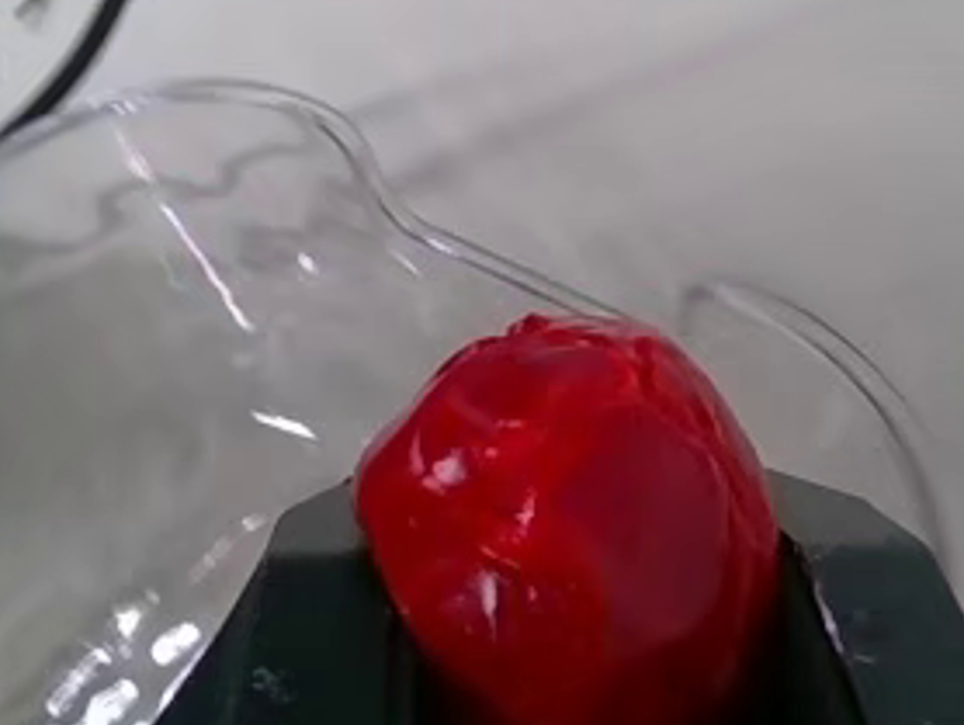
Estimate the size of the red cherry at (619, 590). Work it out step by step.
True size ≈ 2.5 cm
Edges: (451, 358), (716, 722)
Apparent size = sqrt((716 - 451)^2 + (722 - 358)^2) = 450 px
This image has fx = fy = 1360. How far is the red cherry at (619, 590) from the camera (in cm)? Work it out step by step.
Distance from the camera = focal length * true size / apparent size = 1360 * 2.5 / 450 = 7.6 cm
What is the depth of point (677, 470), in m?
0.07
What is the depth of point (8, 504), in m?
0.26
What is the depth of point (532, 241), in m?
0.26
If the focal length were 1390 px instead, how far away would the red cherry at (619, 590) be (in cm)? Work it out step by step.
Distance from the camera = focal length * true size / apparent size = 1390 * 2.5 / 450 = 7.7 cm
